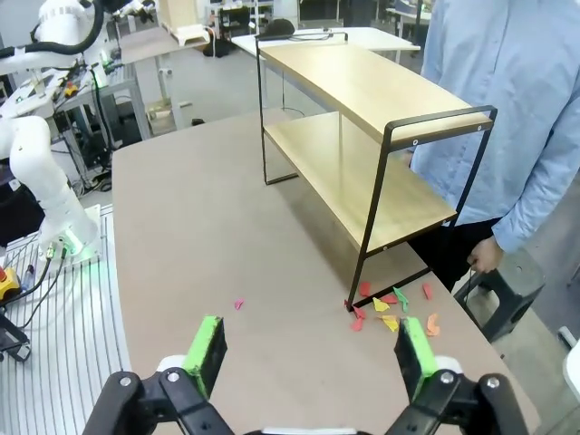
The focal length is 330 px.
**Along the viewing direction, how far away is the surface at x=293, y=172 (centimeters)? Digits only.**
83.6

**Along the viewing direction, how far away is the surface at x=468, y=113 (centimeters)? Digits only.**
34.4

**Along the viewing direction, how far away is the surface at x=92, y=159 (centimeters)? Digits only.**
231.5

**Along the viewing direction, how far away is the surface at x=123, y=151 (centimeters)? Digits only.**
107.5

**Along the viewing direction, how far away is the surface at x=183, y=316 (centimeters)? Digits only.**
58.5

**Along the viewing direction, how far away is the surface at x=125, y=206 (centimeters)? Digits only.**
84.8

